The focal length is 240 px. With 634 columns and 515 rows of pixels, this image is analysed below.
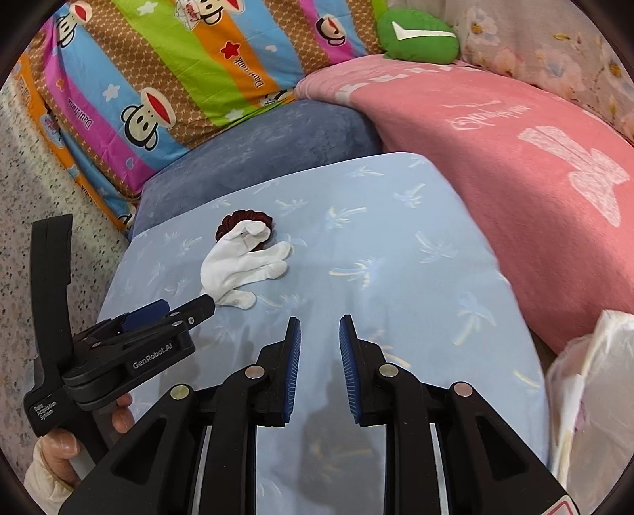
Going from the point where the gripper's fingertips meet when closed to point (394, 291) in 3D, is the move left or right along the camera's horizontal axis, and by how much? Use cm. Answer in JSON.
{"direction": "right", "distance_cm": 7.0}

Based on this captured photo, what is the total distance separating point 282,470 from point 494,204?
1.407 ft

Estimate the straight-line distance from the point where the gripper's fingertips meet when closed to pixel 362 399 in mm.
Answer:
60

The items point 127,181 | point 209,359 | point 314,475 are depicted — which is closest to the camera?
point 314,475

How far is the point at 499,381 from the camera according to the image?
144 mm

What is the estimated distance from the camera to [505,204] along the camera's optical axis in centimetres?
27.7

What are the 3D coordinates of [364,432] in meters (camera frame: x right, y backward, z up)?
(0.035, -0.157, -0.128)

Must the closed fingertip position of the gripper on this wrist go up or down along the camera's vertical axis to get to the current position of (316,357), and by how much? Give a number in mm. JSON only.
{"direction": "down", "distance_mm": 44}

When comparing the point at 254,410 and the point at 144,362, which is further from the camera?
the point at 144,362

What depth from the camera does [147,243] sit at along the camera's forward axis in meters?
0.437

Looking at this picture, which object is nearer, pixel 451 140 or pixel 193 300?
pixel 193 300

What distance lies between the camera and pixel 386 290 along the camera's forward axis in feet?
0.743

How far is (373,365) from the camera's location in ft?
0.285

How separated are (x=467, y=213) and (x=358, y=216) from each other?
0.457 feet

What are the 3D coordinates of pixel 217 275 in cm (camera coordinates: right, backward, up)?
(-11.2, -25.6, -1.0)

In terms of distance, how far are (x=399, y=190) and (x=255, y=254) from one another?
0.202 metres

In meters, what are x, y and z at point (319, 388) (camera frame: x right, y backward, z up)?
(0.001, -0.188, -0.102)

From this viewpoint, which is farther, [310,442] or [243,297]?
[243,297]

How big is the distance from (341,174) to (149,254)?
38.8cm

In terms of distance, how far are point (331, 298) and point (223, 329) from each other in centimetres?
12.3

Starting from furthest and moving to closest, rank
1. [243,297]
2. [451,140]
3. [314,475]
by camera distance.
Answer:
[451,140] → [243,297] → [314,475]

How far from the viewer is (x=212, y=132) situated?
0.736 meters

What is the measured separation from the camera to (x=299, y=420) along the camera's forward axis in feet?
0.574

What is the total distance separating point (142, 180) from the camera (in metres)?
0.697

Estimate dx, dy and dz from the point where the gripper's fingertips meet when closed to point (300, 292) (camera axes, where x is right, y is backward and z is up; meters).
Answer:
(-0.020, -0.122, 0.010)

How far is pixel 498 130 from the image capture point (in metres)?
0.268

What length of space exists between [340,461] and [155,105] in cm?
96.6
